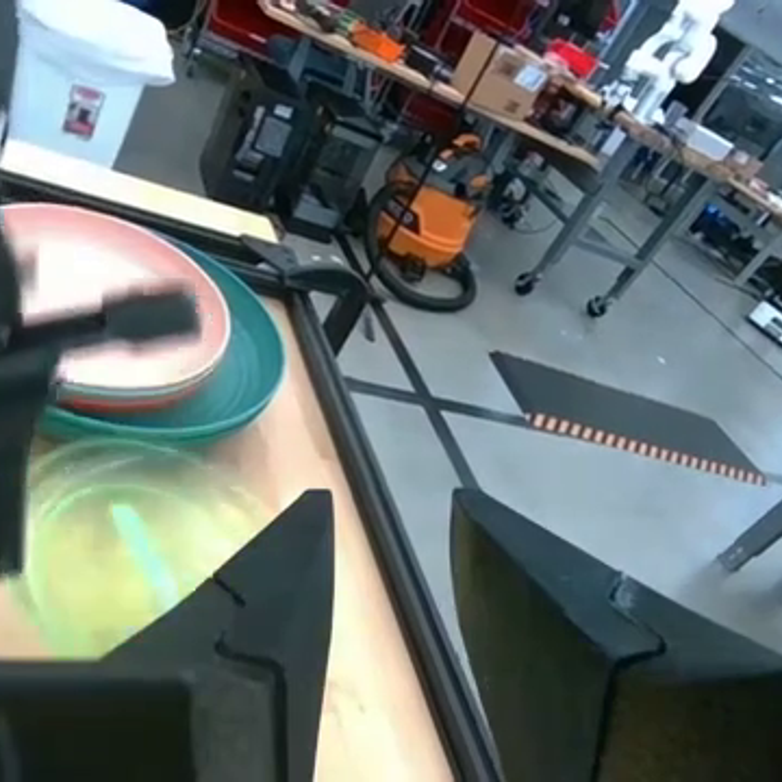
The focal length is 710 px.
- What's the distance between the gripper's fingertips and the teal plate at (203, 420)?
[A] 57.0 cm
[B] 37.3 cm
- B
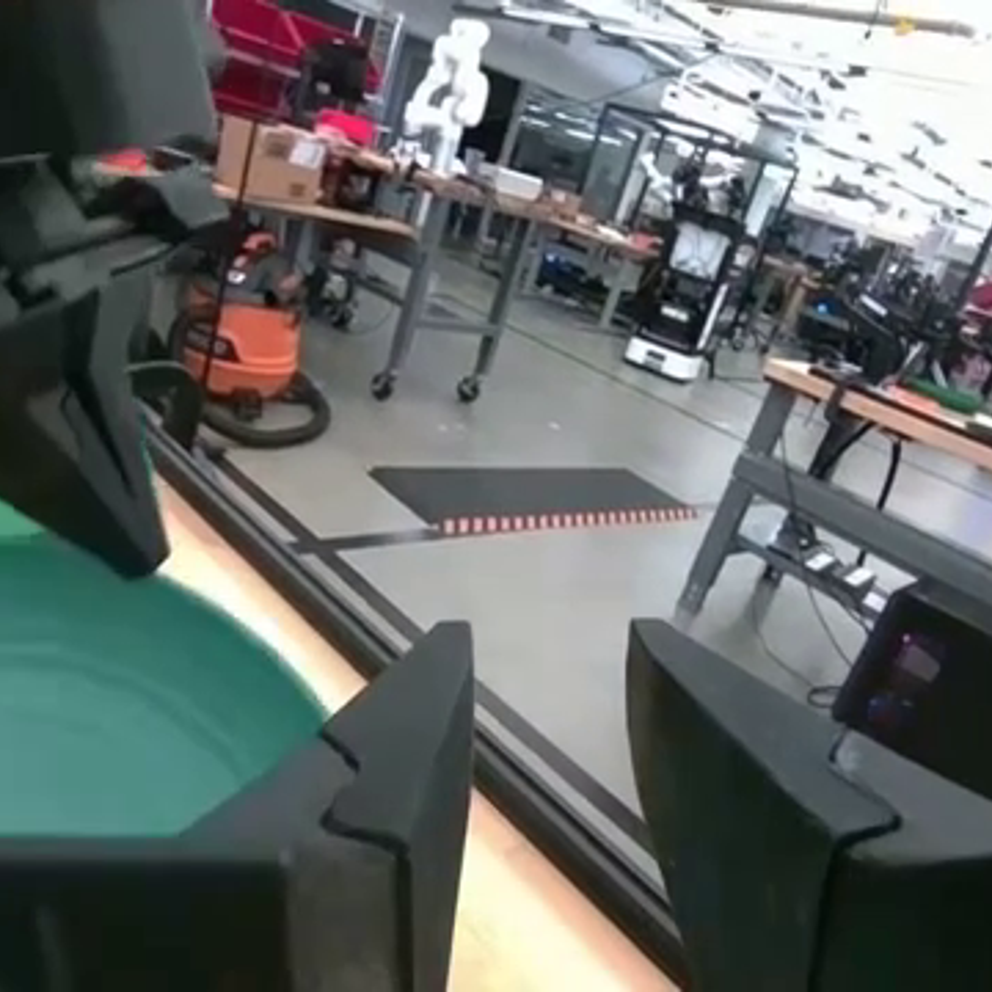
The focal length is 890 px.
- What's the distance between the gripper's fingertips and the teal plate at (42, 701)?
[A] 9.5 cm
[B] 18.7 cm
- B
